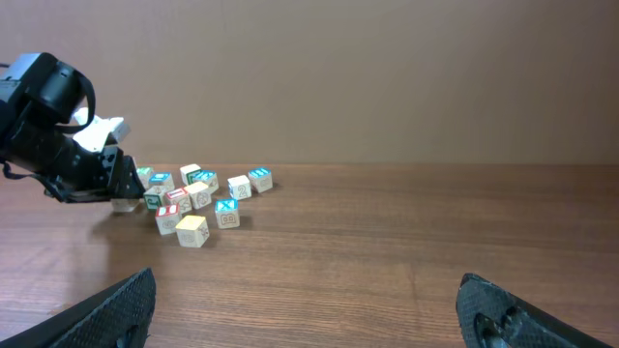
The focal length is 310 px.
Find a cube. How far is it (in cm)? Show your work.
Location: (191, 227)
Opposite edges: (176, 231), (208, 231)
Apparent size = 208 − 176 = 32 px
Physical size ≈ 4.0 cm
Depth = focal length × physical size / apparent size = 310 × 4.0 / 32 = 38.8 cm
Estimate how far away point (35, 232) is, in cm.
45.5
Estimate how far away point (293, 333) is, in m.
0.29
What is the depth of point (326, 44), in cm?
53.5
